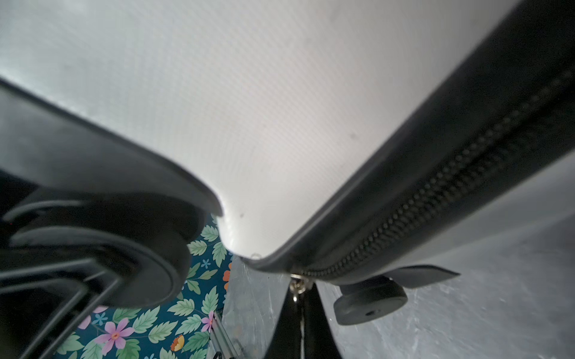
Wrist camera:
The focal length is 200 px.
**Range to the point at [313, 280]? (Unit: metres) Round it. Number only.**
0.08

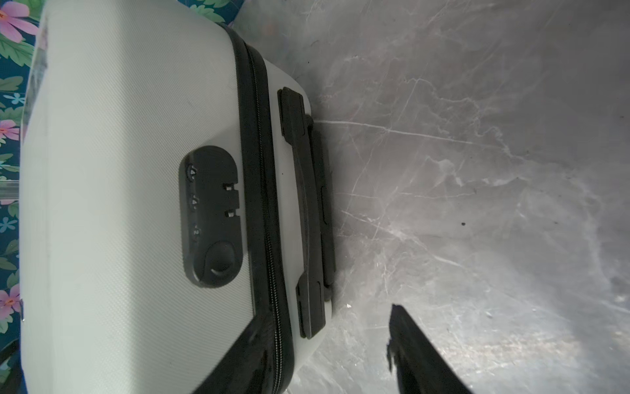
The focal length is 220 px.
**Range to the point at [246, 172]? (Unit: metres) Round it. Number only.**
0.16

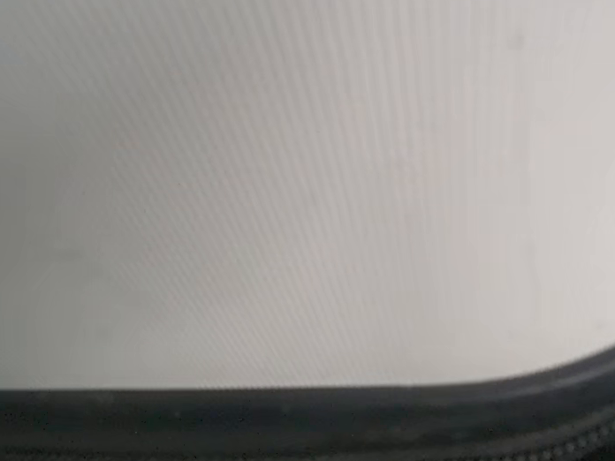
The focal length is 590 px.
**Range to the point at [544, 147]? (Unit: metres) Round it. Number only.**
0.07

